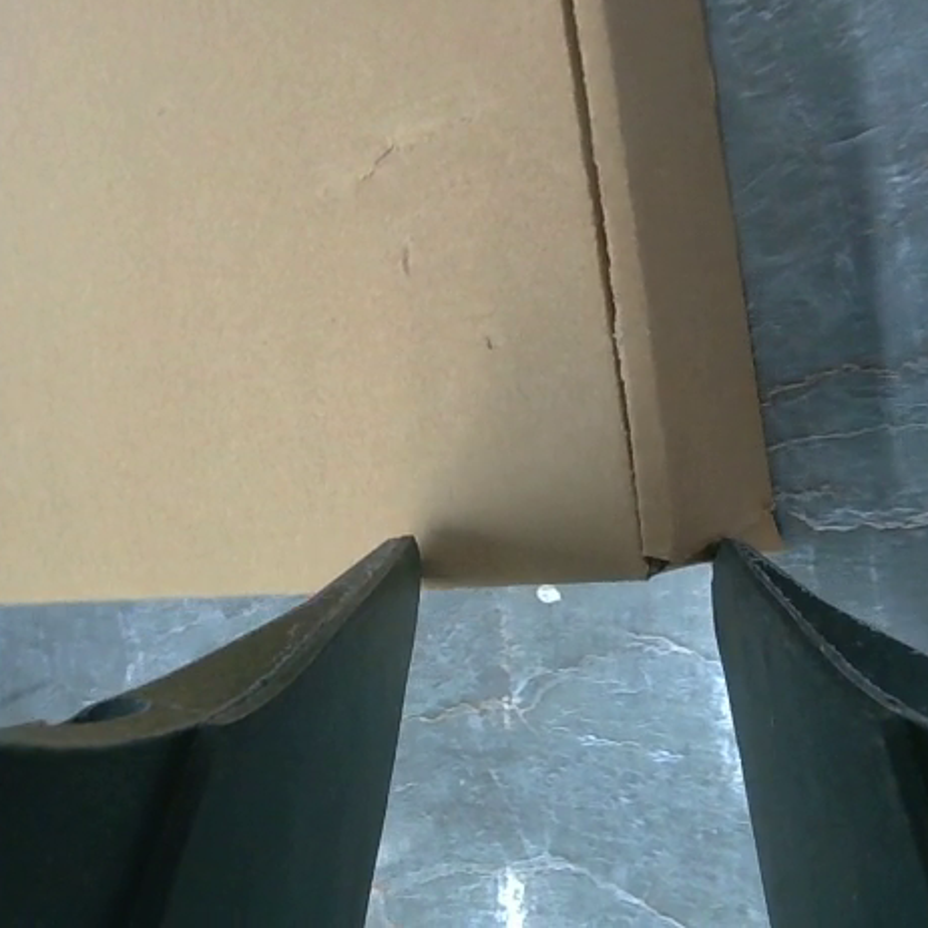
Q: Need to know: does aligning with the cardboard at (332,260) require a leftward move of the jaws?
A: yes
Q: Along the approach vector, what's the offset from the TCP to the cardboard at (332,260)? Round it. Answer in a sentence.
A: Measured along the approach axis, the fingertips are short of the cardboard at (332,260) by 0.05 m.
